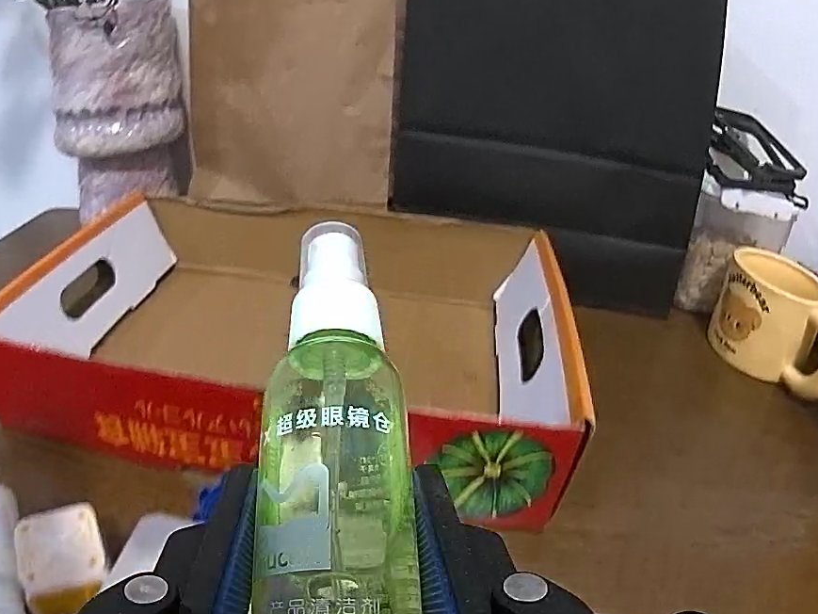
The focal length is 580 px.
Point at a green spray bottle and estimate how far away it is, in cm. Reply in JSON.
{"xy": [338, 516], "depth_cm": 9.4}
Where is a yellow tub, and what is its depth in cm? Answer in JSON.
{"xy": [58, 550], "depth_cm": 20.5}
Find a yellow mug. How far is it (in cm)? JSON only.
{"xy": [771, 323], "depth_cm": 34.2}
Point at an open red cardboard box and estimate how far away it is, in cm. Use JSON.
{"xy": [218, 314], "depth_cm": 42.6}
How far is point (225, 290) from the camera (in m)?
0.45
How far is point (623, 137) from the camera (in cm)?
38.5
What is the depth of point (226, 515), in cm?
9.4
